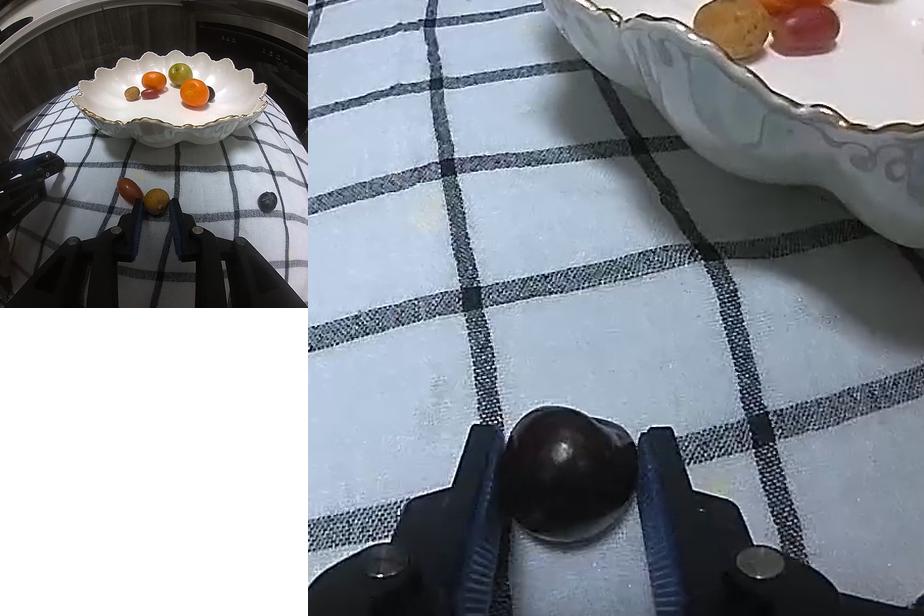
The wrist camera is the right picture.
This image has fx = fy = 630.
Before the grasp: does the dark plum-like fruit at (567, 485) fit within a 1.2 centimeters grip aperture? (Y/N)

N

